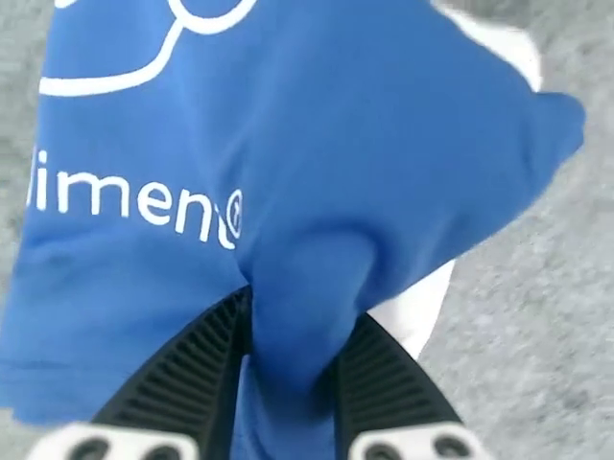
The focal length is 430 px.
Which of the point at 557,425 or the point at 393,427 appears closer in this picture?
the point at 393,427

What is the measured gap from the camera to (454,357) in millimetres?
209

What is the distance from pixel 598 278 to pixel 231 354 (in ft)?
0.58

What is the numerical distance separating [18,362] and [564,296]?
0.22 meters

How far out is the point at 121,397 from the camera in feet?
0.28

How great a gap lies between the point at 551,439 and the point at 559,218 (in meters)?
0.12

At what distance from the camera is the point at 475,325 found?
0.20 m

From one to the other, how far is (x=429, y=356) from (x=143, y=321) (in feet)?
0.44

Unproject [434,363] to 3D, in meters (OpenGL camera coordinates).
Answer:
(0.057, -0.065, -0.210)

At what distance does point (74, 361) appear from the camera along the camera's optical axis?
0.14 m

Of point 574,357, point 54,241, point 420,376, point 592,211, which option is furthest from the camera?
point 574,357

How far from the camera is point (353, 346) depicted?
0.348 ft

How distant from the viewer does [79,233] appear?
0.453ft

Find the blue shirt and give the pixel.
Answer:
(193, 143)

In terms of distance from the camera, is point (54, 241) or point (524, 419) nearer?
point (54, 241)

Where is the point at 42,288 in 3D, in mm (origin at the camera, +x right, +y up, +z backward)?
(-88, -19, -139)

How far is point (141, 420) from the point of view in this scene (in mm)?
80

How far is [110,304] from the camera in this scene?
140mm
